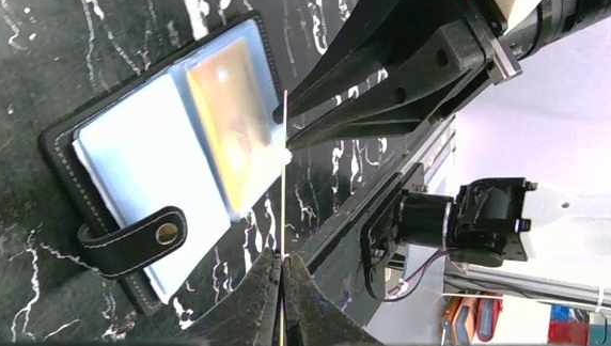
How far into the scene is the surface at column 27, row 287, counting from the camera? -> The surface at column 27, row 287 sits 17.3 cm from the camera.
Which one is more distant from the lens: the surface at column 544, row 119 or the surface at column 156, row 66? -> Comparing the surface at column 544, row 119 with the surface at column 156, row 66, the object at greater depth is the surface at column 544, row 119.
Measure how much further back the surface at column 306, row 22 is relative to the surface at column 193, row 179. -> Measured from the camera, the surface at column 306, row 22 sits behind the surface at column 193, row 179 by 10.9 cm.
